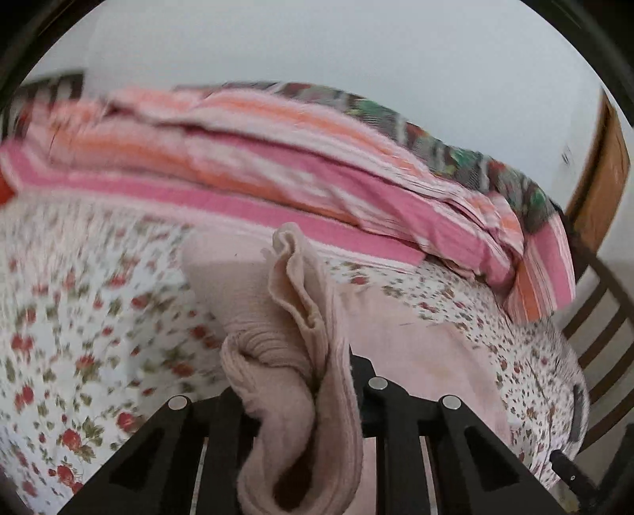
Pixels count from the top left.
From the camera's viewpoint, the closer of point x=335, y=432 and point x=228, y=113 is point x=335, y=432.
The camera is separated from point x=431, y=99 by 0.468 m.
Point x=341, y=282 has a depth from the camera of 0.351 m.
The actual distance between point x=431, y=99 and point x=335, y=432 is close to 0.730 m.
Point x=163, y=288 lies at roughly 0.233 m from the camera.
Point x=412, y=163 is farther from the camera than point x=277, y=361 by 0.364 m.
